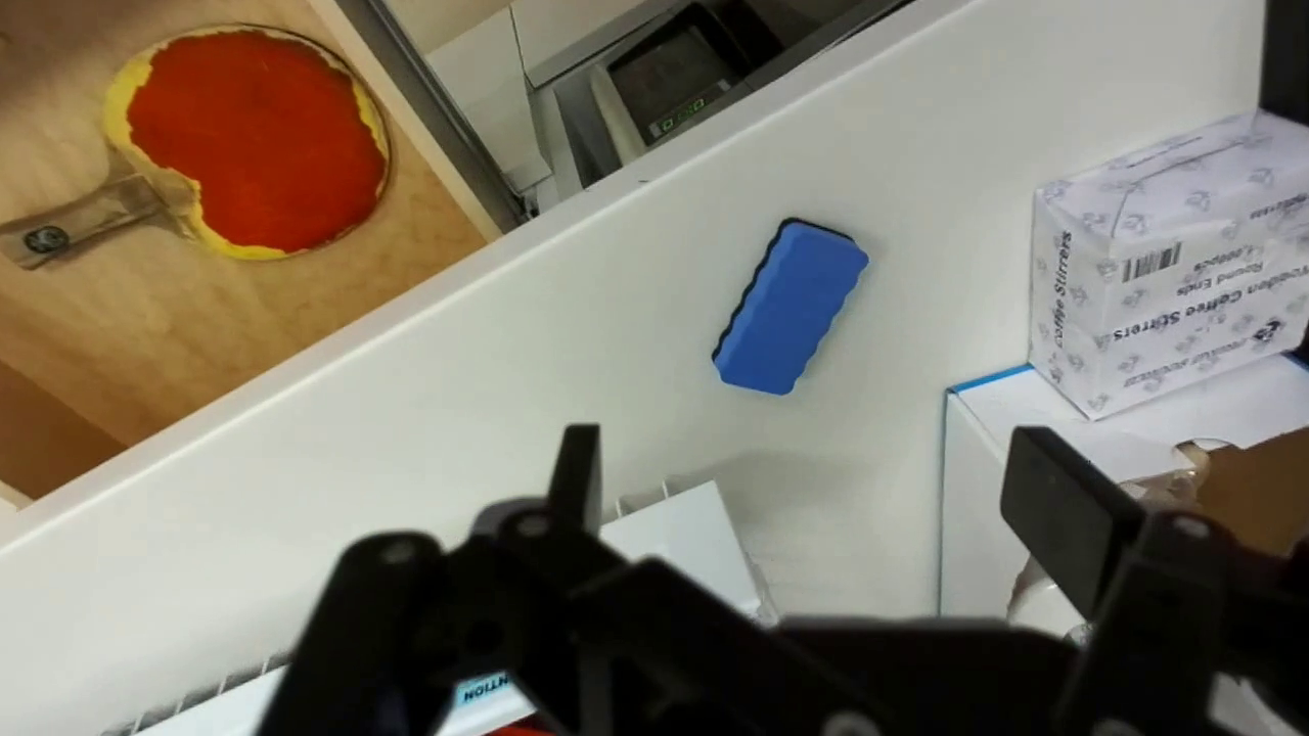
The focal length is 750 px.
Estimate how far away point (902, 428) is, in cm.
54.5
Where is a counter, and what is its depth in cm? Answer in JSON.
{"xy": [491, 369], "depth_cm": 44.6}
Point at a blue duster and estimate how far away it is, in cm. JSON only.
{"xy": [791, 306], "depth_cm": 43.5}
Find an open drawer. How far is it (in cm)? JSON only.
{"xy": [328, 286], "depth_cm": 56.8}
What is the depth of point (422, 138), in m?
0.43
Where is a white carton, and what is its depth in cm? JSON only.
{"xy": [978, 511], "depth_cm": 54.6}
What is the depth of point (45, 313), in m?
0.54
